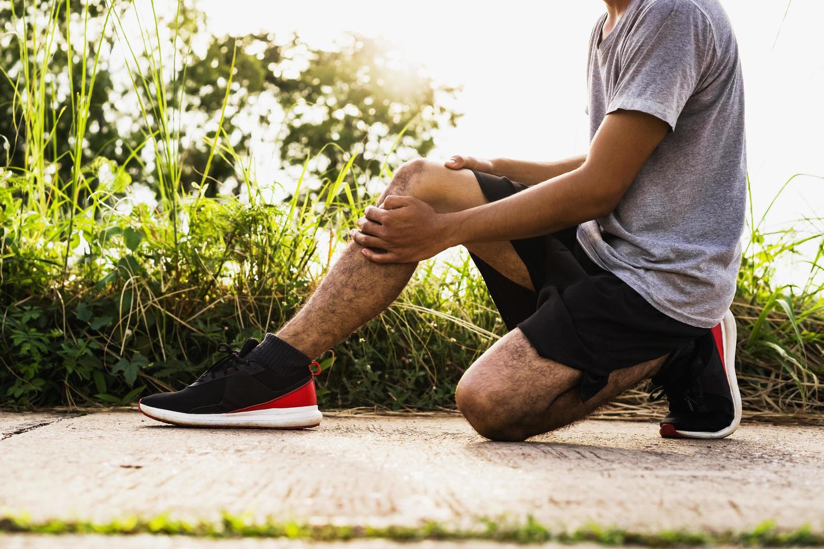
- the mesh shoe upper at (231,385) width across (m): 0.1
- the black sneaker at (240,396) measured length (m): 0.3
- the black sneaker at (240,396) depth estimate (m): 1.8
